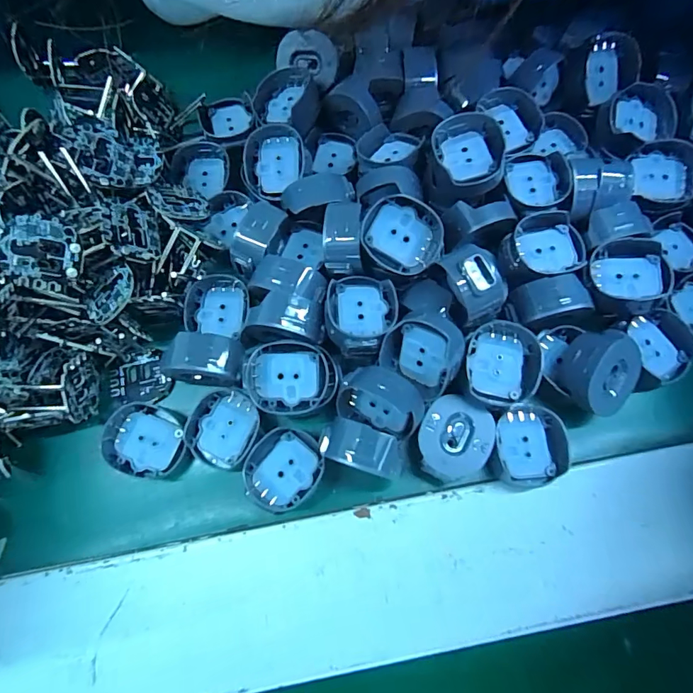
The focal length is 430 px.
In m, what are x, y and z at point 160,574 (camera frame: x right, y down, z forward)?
(-0.064, 0.079, 0.148)

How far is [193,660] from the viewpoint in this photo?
14.1cm

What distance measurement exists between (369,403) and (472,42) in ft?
0.521

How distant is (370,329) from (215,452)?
0.232 ft

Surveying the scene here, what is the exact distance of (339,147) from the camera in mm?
190

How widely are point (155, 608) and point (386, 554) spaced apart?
0.080 meters

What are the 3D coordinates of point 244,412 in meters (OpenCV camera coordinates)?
(-0.037, 0.024, 0.157)

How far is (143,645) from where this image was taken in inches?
5.63

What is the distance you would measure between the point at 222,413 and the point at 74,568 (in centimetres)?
7.3

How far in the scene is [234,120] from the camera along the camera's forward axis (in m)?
0.194

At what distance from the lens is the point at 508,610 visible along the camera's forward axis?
14.6cm

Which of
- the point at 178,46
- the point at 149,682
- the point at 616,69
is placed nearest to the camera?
the point at 149,682

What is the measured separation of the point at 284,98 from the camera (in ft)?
0.608

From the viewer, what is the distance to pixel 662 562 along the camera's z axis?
0.478 feet

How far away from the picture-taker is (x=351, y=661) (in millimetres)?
141

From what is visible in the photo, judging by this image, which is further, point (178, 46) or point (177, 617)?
point (178, 46)

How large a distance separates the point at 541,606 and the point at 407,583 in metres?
0.046

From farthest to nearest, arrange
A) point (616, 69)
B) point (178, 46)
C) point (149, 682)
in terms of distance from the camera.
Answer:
point (178, 46) > point (616, 69) > point (149, 682)

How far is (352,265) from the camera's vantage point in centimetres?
15.7

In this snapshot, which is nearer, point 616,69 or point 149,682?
point 149,682

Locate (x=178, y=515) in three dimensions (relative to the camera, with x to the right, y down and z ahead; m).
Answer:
(-0.060, 0.060, 0.154)

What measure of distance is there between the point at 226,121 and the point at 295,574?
0.625ft

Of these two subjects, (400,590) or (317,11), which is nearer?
(400,590)
